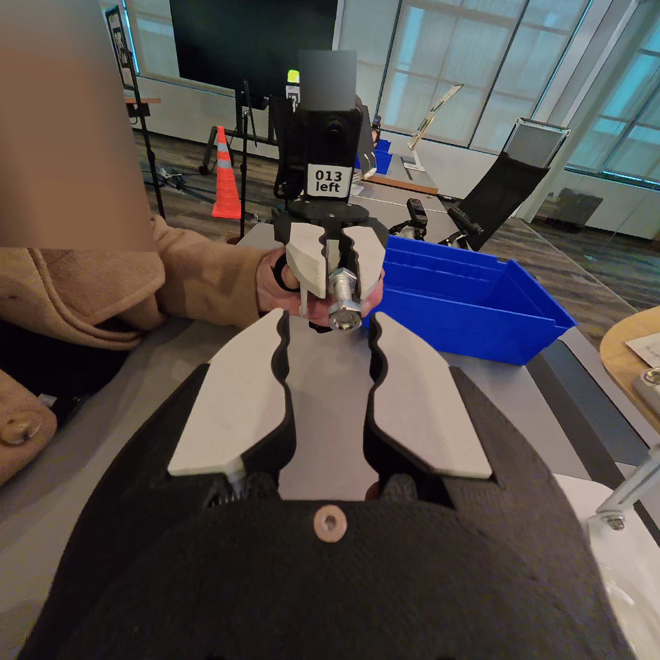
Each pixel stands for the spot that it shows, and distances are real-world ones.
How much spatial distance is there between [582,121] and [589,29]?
961 millimetres

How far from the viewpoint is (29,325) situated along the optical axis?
21.0cm

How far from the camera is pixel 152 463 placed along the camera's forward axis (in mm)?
63

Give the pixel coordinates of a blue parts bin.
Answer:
(475, 303)

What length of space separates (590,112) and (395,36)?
9.187 feet

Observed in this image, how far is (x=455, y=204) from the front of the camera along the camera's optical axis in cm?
451.7

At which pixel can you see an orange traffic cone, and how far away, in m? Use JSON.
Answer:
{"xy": [225, 178], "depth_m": 2.487}

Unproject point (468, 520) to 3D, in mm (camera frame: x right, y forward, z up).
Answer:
(25, 51, -35)

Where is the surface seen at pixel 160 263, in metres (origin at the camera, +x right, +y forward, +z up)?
(-0.186, 0.304, 0.073)

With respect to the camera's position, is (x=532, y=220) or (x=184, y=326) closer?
(x=184, y=326)

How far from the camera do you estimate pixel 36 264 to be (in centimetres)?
19.2

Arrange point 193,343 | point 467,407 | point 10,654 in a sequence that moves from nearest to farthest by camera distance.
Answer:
1. point 467,407
2. point 10,654
3. point 193,343

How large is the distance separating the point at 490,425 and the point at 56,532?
1.024 ft

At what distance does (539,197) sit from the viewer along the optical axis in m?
4.315

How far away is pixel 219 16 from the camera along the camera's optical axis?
279.7 cm

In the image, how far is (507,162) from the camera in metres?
1.201

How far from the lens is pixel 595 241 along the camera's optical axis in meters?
4.220

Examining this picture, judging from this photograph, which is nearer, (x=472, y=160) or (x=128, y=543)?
(x=128, y=543)

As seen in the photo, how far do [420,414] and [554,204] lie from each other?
591.3cm
